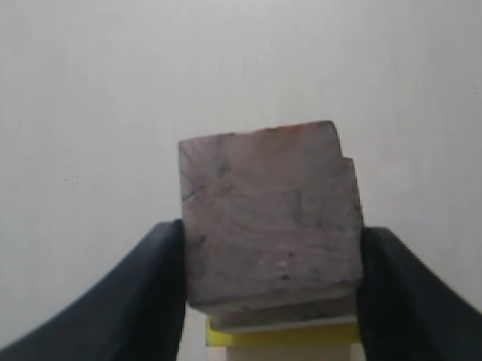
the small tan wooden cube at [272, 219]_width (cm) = 3.9
